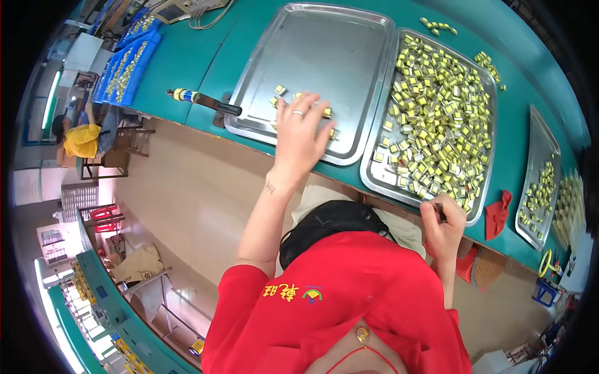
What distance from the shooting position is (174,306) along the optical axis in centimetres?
134.3

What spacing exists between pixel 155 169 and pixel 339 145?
5.726 feet

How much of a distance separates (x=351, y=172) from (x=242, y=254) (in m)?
0.26

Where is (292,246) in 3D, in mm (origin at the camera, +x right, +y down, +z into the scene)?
(-32, 137, 454)

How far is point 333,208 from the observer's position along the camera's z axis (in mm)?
464

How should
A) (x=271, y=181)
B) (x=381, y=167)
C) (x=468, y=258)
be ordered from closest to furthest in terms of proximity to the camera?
(x=271, y=181) < (x=381, y=167) < (x=468, y=258)

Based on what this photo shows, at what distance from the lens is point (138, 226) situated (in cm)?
154.7

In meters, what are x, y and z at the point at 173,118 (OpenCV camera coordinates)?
(-0.374, -0.203, 0.418)

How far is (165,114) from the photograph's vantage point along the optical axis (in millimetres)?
423

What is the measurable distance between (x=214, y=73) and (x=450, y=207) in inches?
22.43

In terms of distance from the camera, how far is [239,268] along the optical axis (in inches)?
11.67

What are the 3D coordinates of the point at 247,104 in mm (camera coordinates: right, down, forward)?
(-125, -183, 368)

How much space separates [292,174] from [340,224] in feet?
0.58

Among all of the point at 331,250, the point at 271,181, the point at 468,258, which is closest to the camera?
the point at 331,250

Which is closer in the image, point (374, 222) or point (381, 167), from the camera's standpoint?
point (381, 167)

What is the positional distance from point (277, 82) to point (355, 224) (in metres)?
0.35

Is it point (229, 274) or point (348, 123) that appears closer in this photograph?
point (229, 274)

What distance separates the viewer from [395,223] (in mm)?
444

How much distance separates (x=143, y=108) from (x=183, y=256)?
1.34 metres

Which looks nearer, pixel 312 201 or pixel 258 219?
pixel 258 219

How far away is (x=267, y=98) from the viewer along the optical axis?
36.1 centimetres

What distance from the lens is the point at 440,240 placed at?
0.21 meters

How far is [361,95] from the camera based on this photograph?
32.7cm
